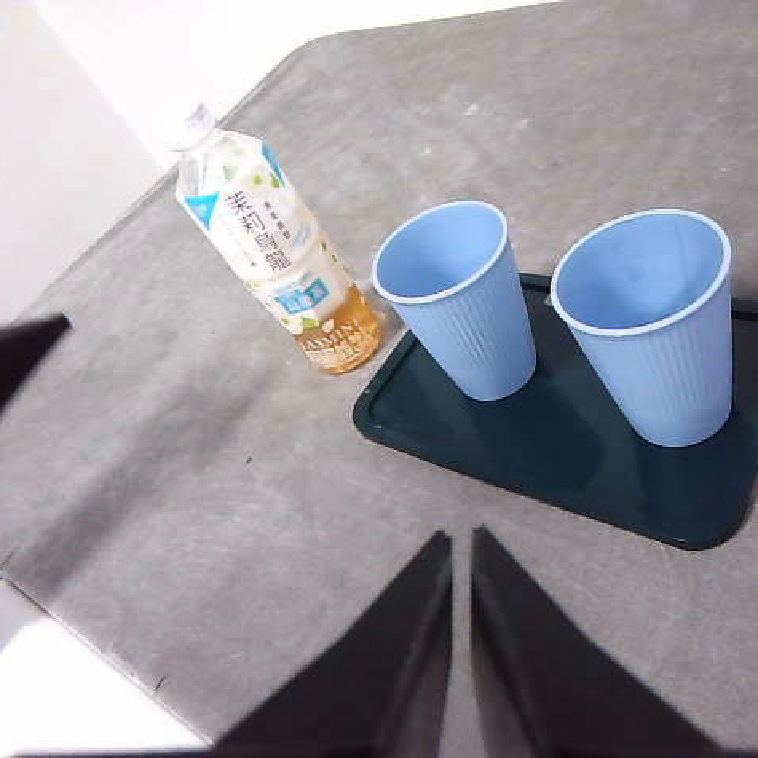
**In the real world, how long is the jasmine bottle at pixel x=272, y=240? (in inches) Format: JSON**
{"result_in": 7.9}

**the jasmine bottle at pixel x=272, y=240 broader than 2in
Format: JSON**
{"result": true}

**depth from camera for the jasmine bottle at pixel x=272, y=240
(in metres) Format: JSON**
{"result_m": 0.455}

